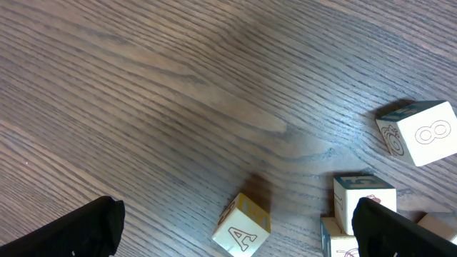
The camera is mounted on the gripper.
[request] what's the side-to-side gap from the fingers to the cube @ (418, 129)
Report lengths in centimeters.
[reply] right by 11.3 centimeters
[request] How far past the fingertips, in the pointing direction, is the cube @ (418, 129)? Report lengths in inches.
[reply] 2.1 inches
